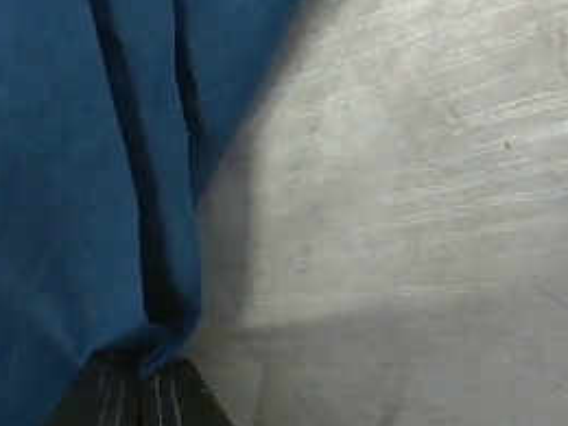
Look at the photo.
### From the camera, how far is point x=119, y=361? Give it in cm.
13.2 centimeters or so.

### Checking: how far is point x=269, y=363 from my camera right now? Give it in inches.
Somewhere near 5.5 inches.

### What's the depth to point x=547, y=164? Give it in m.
Depth: 0.110 meters.

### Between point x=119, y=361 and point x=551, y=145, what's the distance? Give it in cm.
About 6.9 centimeters apart.

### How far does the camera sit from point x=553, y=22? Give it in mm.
The depth is 105 millimeters.

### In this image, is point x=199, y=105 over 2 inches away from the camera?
yes

